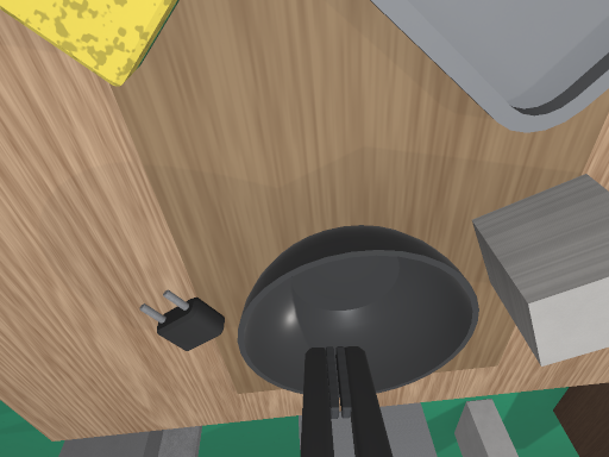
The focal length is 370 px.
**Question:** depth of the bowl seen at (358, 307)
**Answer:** About 232mm.

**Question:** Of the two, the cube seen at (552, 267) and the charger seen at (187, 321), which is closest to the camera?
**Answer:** The cube.

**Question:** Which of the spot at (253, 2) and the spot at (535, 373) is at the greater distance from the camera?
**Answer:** The spot at (535, 373).

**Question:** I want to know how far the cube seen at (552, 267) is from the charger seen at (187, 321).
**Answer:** About 185mm.

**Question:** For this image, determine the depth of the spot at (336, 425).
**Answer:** About 1740mm.

